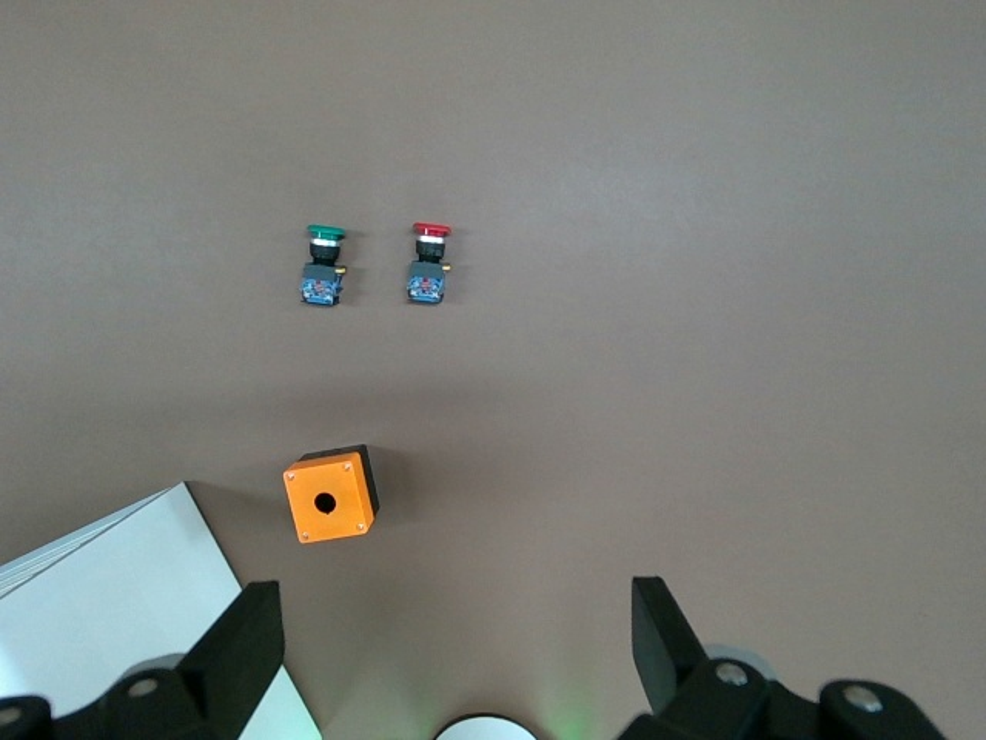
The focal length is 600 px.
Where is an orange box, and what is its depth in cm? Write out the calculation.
Position in the image: (330, 486)
Edges: (323, 452), (340, 537)
Size in pixels = sqrt((340 - 323)**2 + (537 - 452)**2) = 87 px
Real size ~ 8.8 cm
Distance = focal length * real size / size in pixels = 600 * 8.8 / 87 = 60.7 cm
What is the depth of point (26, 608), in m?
0.417
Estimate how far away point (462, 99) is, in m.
0.591
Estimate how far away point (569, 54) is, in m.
0.582
